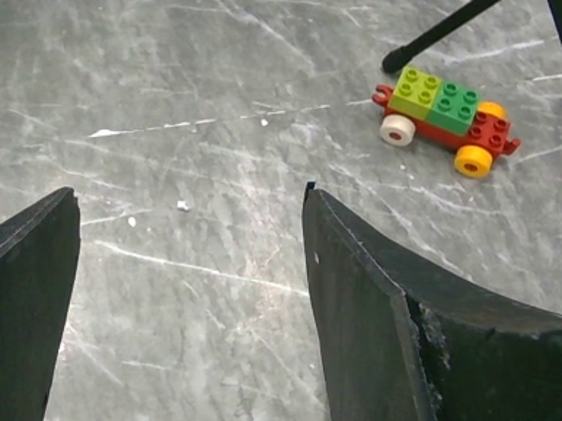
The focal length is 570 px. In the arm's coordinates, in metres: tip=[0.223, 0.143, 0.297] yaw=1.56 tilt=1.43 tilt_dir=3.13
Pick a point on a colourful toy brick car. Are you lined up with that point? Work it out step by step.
Colourful toy brick car: at (428, 107)
Where the gripper would land if lowered straight down: (203, 381)
Gap right in the image ≈ 0.176 m
Gap up in the image ≈ 0.193 m
Image right, in the arm's axes = (cos(yaw), sin(yaw)) = (cos(1.56), sin(1.56)) = (0.011, 1.000)
Image up, in the arm's axes = (-sin(yaw), cos(yaw)) = (-1.000, 0.011)
Move = gap right × image right + gap up × image up = 0.176 × (0.011, 1.000) + 0.193 × (-1.000, 0.011) = (-0.191, 0.178) m
Goal = tip + move = (0.223, 0.143) + (-0.191, 0.178) = (0.032, 0.321) m
Length of the move = √((-0.191)² + 0.178²) = 0.261 m
Lined up (within 0.02 m)? 0.261 ≥ 0.02, so no
